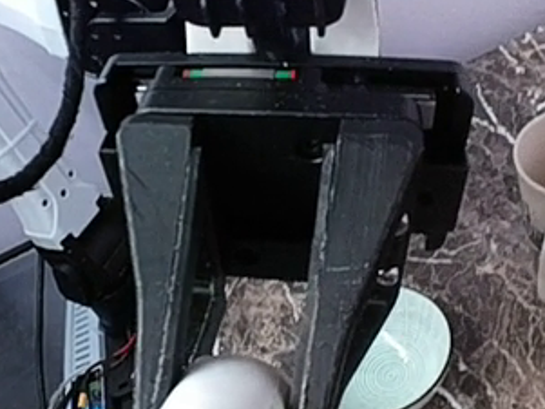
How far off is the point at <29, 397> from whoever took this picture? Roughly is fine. The point at <29, 397> sits 23 in from the camera.
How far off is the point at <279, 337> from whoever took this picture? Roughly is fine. The point at <279, 337> sits 21 in from the camera.
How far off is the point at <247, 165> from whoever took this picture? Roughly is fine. The point at <247, 165> sits 6 in from the camera.
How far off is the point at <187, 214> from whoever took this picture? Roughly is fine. The point at <187, 214> sits 5 in from the camera.
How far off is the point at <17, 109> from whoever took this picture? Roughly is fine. The point at <17, 109> sits 17 in from the camera.
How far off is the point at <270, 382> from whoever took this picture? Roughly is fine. The point at <270, 382> sits 5 in from the camera.
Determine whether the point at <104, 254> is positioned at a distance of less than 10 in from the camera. no
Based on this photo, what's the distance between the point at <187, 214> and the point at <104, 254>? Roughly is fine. The straight-line distance between the point at <187, 214> and the point at <104, 254> is 16 in.
